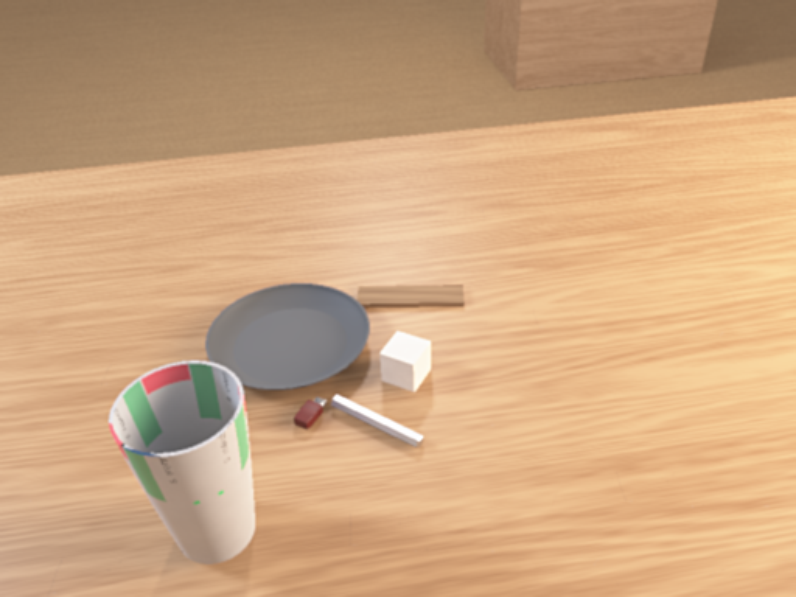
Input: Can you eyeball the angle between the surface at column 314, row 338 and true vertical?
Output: 90 degrees
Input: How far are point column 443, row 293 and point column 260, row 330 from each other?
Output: 16.0 centimetres
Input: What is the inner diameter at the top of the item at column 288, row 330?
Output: 12.6 centimetres
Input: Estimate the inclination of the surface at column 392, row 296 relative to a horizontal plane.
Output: 2 degrees
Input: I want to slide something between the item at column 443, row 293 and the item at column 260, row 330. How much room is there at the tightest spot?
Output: 0.9 centimetres
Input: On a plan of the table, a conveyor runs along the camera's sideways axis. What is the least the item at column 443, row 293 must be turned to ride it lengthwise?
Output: 1 degree
